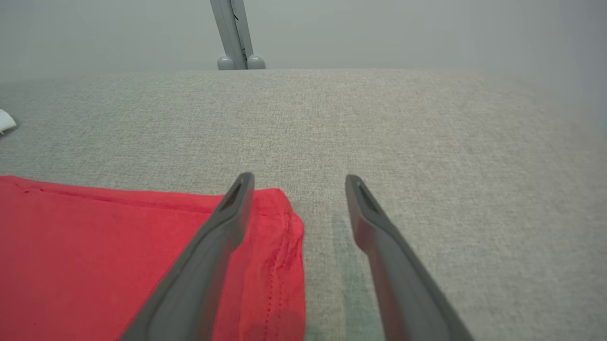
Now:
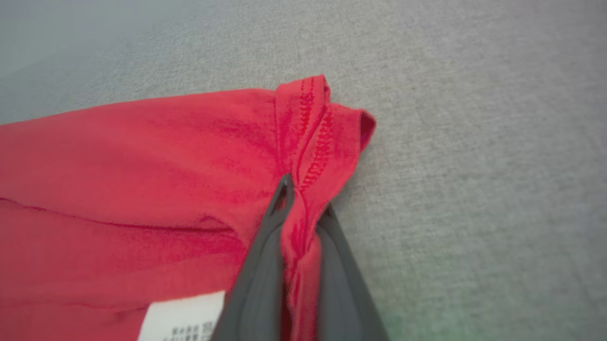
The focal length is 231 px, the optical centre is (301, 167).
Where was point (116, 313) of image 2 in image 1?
out of view
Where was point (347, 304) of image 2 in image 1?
on the gripper
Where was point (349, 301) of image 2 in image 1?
on the gripper
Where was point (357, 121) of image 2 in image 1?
moved
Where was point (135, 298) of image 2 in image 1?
out of view
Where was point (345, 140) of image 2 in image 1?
moved
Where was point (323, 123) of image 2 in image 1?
moved
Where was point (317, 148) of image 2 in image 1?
moved
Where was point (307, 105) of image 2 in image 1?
moved
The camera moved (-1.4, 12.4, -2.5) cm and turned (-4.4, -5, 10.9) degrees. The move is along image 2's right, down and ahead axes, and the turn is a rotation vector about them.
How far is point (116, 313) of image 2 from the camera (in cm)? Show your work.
In image 1: out of view, so can't triangulate
Depth by eye ~ 8.0 cm
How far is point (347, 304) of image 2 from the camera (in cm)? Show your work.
In image 1: it moves with the camera, so can't triangulate
Depth by eye ~ 5.4 cm
